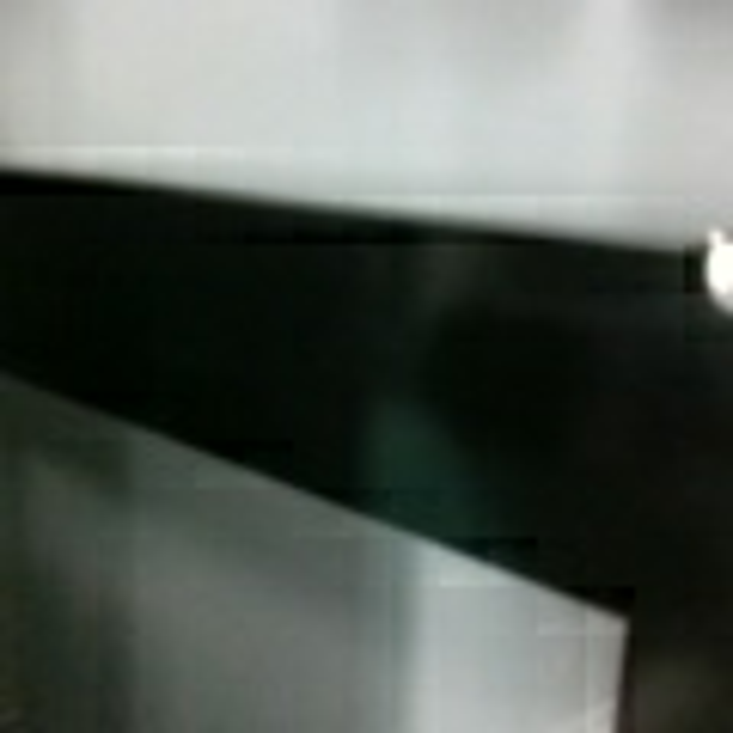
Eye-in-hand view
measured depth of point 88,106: 0.15 meters
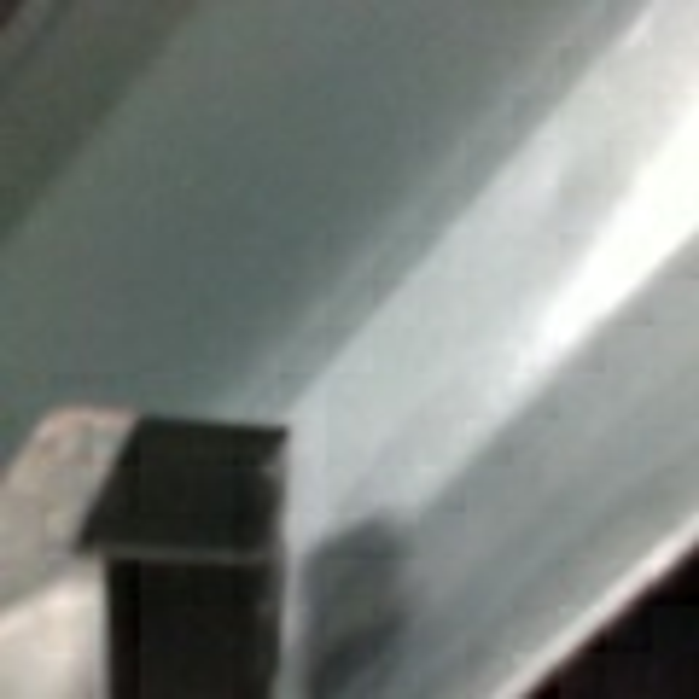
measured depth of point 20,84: 0.17 meters
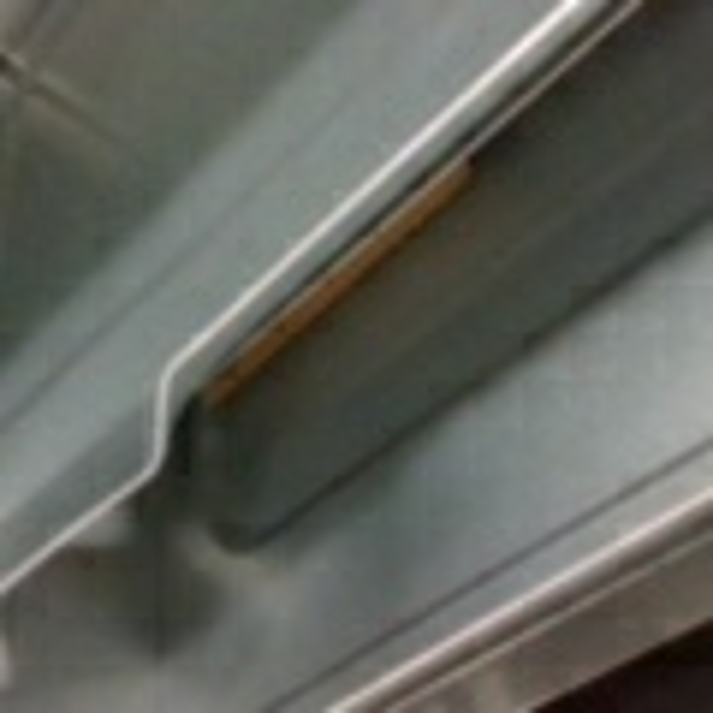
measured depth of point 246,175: 0.13 meters
